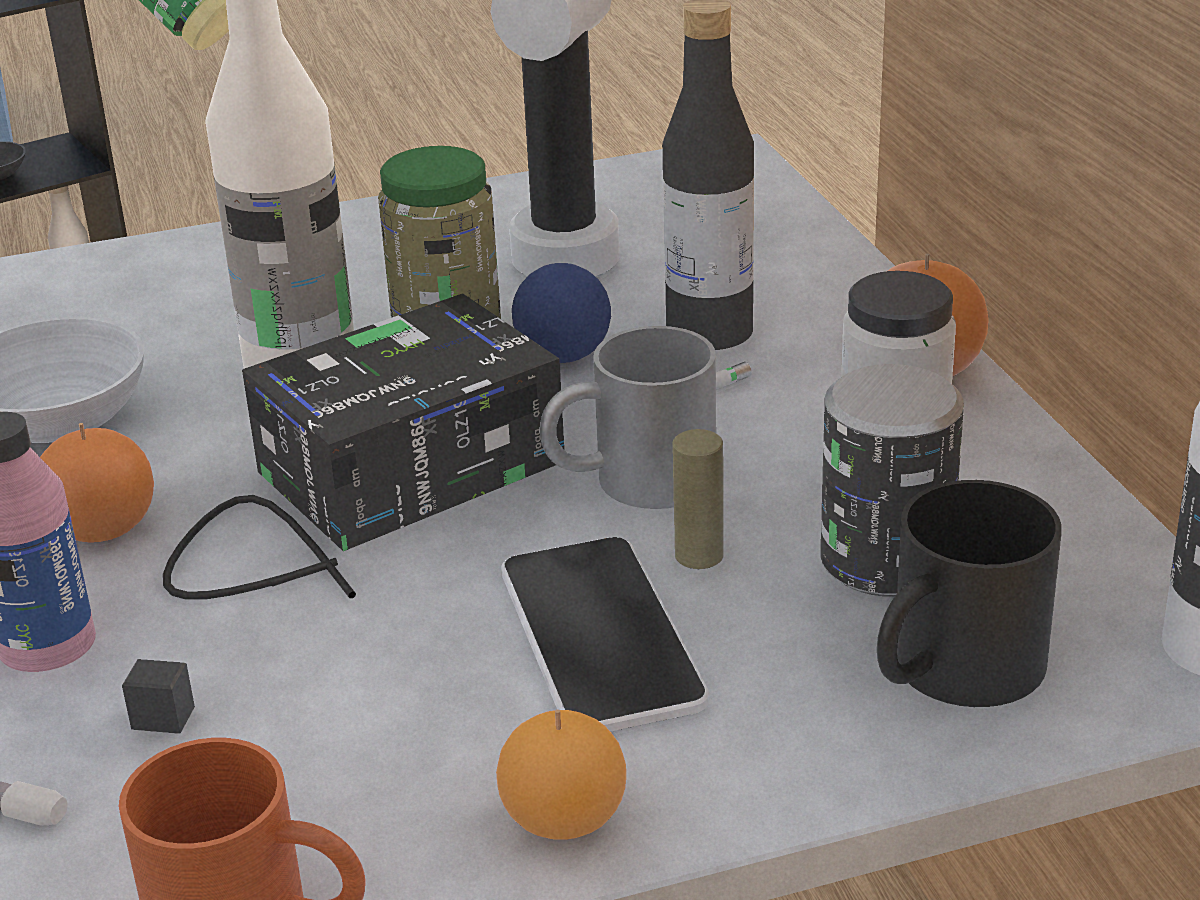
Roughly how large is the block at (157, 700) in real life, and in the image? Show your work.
Real size ≈ 3.7 cm
Edges: (155, 731), (161, 661)
Size in pixels = sqrt((161 - 155)^2 + (731 - 661)^2) = 70 px
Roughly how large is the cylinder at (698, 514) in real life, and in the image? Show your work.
Real size ≈ 8.1 cm
Edges: (697, 429), (699, 568)
Size in pixels = sqrt((699 - 697)^2 + (568 - 429)^2) = 139 px
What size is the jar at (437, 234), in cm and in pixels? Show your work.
Real size ≈ 10.3 cm
Edges: (431, 146), (442, 299)
Size in pixels = sqrt((442 - 431)^2 + (299 - 146)^2) = 153 px
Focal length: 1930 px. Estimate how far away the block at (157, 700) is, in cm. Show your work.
Distance from the camera = focal length * real size / size in pixels = 1930 * 3.7 / 70 = 102.0 cm
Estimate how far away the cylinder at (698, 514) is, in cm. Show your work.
Distance from the camera = focal length * real size / size in pixels = 1930 * 8.1 / 139 = 112.5 cm
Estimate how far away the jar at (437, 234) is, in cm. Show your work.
Distance from the camera = focal length * real size / size in pixels = 1930 * 10.3 / 153 = 129.9 cm
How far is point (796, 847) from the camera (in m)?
0.902
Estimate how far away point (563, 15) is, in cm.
129.2
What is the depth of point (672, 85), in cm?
381.2
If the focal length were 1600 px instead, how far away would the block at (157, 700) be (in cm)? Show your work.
Distance from the camera = focal length * real size / size in pixels = 1600 * 3.7 / 70 = 84.6 cm
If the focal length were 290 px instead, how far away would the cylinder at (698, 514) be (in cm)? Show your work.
Distance from the camera = focal length * real size / size in pixels = 290 * 8.1 / 139 = 16.9 cm
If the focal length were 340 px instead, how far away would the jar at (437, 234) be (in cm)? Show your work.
Distance from the camera = focal length * real size / size in pixels = 340 * 10.3 / 153 = 22.9 cm
